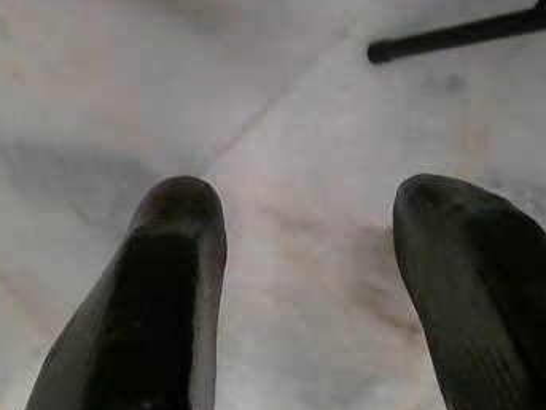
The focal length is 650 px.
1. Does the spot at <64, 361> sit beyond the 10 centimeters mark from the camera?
no
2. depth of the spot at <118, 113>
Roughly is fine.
approx. 64 centimeters
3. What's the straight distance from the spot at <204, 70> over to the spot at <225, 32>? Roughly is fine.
approx. 5 centimeters
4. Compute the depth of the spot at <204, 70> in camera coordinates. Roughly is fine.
approx. 65 centimeters
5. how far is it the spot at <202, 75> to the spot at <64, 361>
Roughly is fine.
approx. 61 centimeters
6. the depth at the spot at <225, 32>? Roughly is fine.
approx. 66 centimeters
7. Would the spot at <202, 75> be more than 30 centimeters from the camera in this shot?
yes
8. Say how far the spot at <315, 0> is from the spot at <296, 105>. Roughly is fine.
approx. 11 centimeters
